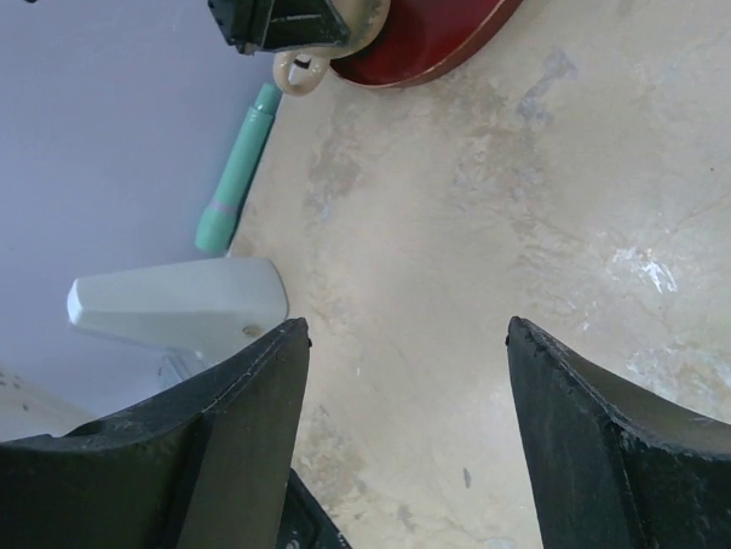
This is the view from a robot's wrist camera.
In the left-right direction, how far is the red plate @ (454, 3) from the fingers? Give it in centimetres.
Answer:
Probably 4.3 centimetres to the right.
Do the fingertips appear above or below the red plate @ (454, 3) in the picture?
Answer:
The fingertips appear below the red plate @ (454, 3) in the picture.
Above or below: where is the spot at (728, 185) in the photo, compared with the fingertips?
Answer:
In the photo, the spot at (728, 185) is above the fingertips.
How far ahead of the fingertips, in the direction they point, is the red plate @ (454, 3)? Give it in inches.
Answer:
Approx. 15.8 inches.
